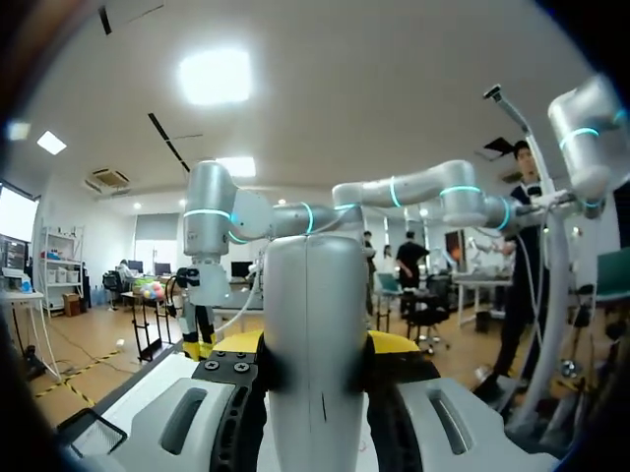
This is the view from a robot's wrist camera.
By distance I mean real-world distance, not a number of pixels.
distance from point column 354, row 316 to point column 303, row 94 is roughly 2.18 m
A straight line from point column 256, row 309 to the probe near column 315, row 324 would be 1.48 m long.
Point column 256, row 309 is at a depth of 1.41 m.
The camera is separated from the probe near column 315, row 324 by 0.08 m.
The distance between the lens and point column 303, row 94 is 1.66 m.
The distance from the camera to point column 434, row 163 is 2.95 m.
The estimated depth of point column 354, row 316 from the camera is 0.08 m.
